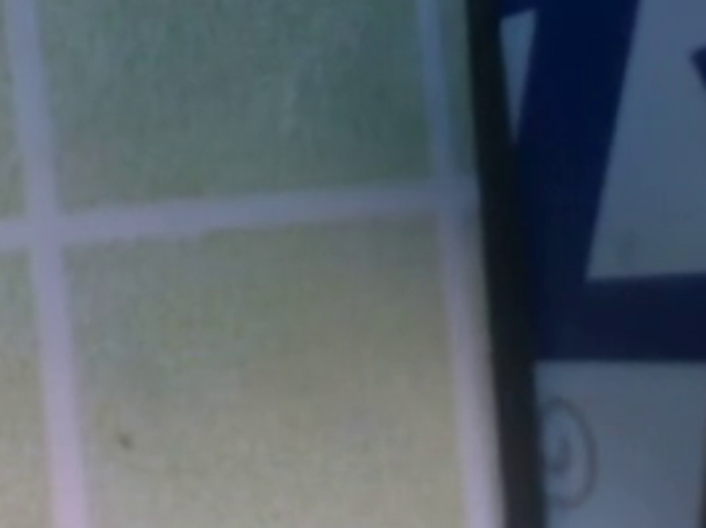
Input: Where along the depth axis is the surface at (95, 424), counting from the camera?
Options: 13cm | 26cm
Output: 13cm
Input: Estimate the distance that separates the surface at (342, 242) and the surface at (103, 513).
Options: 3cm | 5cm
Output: 3cm
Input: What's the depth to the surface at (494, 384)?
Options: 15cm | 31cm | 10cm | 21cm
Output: 15cm
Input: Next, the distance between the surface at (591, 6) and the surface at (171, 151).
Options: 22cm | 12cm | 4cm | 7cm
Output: 4cm
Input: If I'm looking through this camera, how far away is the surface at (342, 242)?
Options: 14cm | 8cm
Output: 14cm
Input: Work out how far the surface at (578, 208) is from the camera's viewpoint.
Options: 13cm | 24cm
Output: 13cm
